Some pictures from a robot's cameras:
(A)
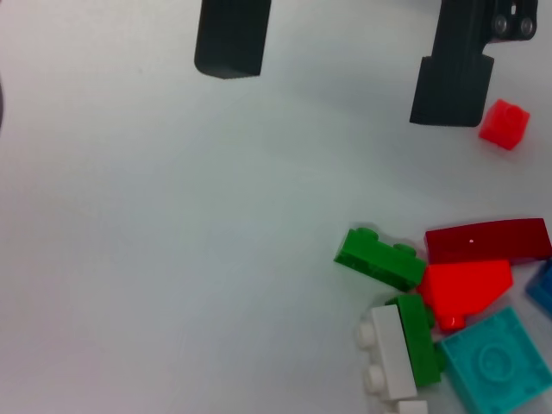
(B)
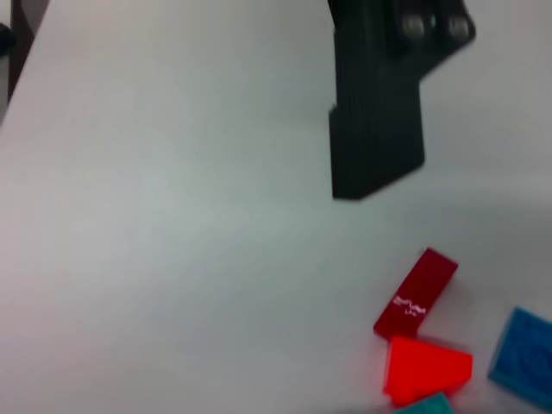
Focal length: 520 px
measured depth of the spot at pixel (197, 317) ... 0.23 metres.
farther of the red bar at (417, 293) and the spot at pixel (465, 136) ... The spot at pixel (465, 136).
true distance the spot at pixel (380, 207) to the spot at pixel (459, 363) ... 0.09 metres.
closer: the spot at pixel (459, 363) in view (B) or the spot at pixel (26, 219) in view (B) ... The spot at pixel (459, 363) in view (B).
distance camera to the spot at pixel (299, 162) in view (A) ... 0.22 metres.
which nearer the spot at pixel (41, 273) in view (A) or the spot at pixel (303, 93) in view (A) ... The spot at pixel (41, 273) in view (A).
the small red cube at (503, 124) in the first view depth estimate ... 0.22 metres.
